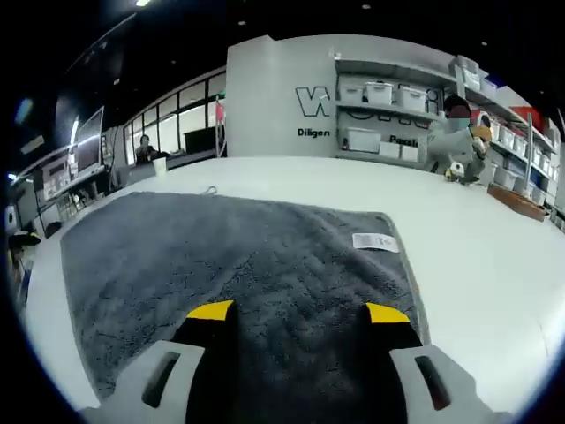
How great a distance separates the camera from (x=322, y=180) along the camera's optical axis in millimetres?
466

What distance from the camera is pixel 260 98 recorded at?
7.618ft

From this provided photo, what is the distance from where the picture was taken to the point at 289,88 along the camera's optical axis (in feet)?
7.228

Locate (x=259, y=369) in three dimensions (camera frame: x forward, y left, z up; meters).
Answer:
(0.077, 0.018, -0.081)

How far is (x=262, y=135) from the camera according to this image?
2.581 metres

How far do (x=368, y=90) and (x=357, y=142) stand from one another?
65.0 centimetres

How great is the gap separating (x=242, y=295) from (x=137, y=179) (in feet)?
10.331

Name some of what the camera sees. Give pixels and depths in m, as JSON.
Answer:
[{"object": "grey fluffy towel", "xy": [238, 265], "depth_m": 0.158}]

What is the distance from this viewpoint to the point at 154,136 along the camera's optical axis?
3.900 meters

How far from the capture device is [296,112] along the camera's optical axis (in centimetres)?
234.9

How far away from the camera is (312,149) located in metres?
2.521

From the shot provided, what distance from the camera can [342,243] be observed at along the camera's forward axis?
0.612 ft

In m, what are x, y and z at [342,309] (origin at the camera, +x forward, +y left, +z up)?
(0.115, -0.034, -0.061)

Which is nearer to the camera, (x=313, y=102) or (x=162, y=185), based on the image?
(x=162, y=185)

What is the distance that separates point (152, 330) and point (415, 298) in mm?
197

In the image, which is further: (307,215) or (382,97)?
(382,97)

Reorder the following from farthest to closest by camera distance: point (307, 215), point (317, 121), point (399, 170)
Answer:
point (317, 121), point (399, 170), point (307, 215)

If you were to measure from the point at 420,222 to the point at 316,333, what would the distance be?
0.248 meters
